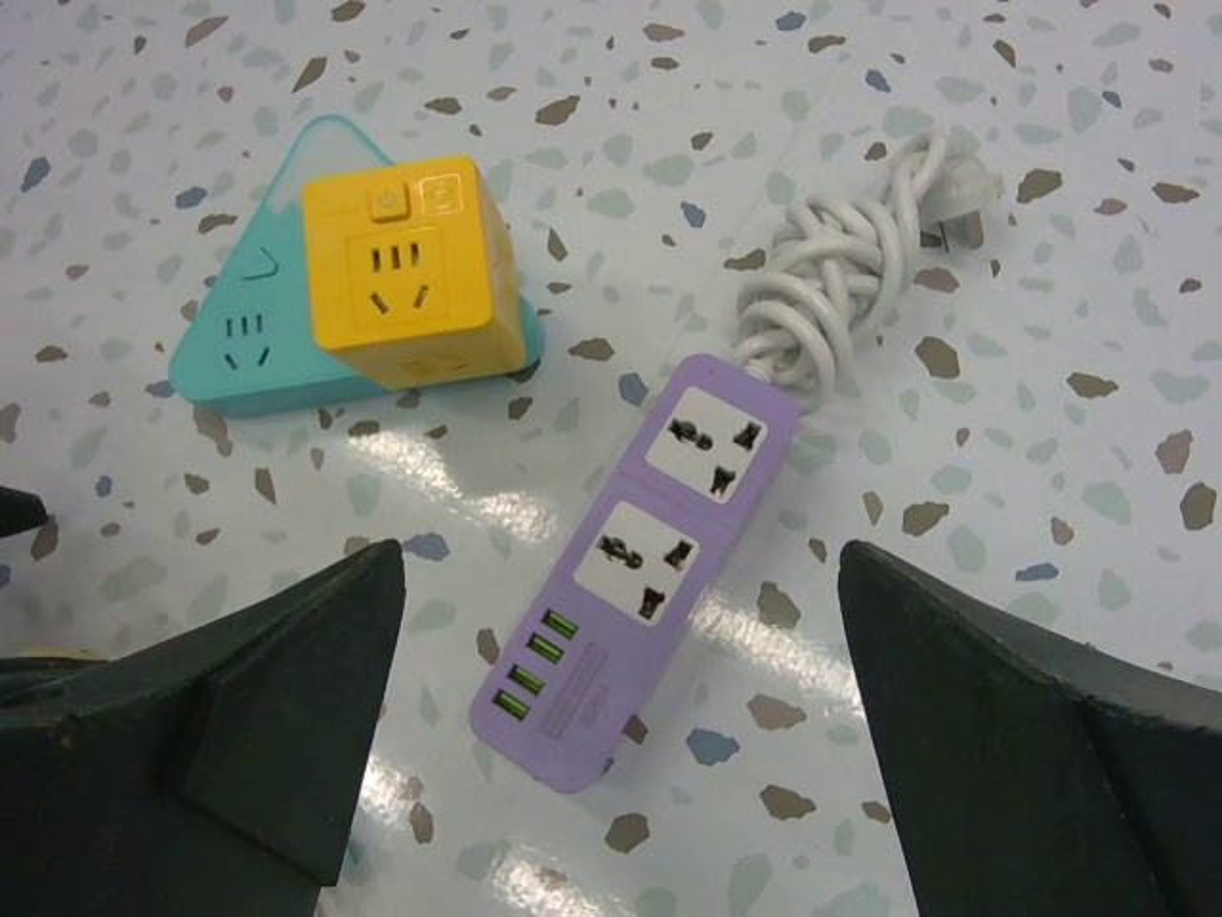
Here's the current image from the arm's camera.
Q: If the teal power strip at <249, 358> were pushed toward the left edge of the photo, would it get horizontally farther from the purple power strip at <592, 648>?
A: yes
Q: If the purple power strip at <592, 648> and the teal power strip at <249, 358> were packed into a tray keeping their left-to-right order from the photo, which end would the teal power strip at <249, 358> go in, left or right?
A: left
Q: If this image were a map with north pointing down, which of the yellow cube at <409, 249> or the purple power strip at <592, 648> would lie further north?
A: the purple power strip
